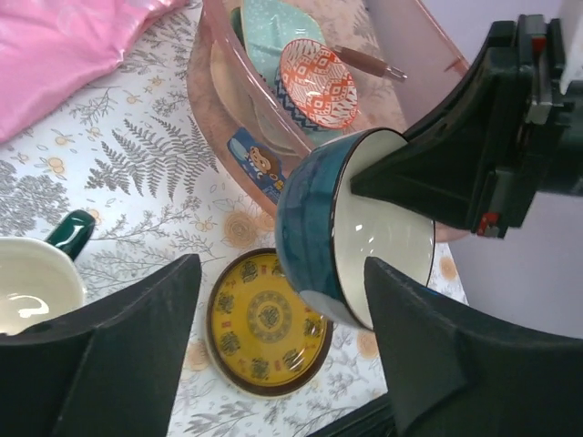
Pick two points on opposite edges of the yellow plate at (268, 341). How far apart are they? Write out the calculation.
Actual size ≈ 14.4 cm
Opposite edges: (221, 276), (304, 383)
Size in pixels = √((304 - 221)² + (383 - 276)²) = 135 px
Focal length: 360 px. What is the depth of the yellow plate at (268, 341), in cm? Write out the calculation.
Depth = focal length · actual size / size in pixels = 360 · 14.4 / 135 = 38.4 cm
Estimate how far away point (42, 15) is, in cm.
36.6
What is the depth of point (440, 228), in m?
0.33
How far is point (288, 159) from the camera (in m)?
0.32
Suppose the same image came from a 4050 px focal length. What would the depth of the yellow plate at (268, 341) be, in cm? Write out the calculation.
Depth = focal length · actual size / size in pixels = 4050 · 14.4 / 135 = 432.0 cm
